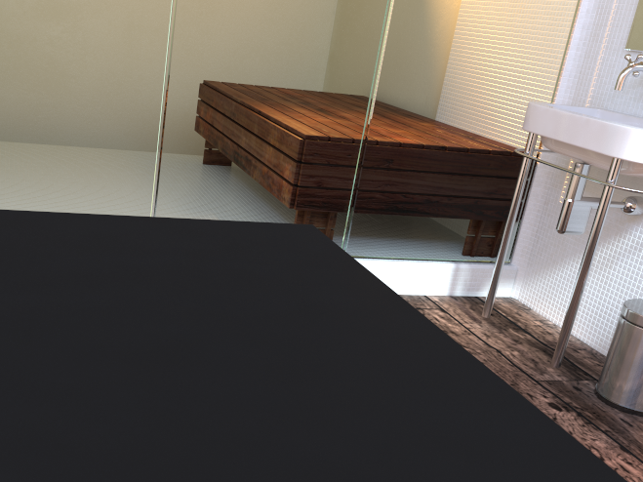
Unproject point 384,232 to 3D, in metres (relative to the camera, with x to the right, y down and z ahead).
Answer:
(0.22, -0.03, 3.10)

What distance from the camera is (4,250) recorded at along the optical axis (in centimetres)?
53

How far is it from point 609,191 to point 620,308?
0.55 metres

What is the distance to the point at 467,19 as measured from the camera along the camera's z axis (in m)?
2.95

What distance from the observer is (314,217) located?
299 cm

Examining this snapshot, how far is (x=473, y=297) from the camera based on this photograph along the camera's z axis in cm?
328

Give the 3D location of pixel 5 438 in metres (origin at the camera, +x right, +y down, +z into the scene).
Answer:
(-0.12, 0.07, 0.31)

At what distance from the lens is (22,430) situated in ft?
1.05

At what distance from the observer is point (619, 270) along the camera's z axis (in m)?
2.81

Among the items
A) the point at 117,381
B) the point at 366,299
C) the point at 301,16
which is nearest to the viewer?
the point at 117,381

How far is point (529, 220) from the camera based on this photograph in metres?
3.26

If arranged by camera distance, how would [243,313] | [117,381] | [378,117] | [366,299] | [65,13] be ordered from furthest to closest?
[378,117], [65,13], [366,299], [243,313], [117,381]

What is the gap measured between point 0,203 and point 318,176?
1.03m

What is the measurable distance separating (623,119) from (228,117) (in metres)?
1.23

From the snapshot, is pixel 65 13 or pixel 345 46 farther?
pixel 345 46

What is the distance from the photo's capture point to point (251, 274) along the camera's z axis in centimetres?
55

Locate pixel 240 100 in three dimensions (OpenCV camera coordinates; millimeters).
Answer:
(-259, -448, 2774)

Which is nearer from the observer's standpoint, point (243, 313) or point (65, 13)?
point (243, 313)

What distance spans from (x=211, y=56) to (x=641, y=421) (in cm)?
164

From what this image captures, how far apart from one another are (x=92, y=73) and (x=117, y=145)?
231mm

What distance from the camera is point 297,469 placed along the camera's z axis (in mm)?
322

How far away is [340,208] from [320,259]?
7.90 ft

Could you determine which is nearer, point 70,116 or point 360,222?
point 70,116
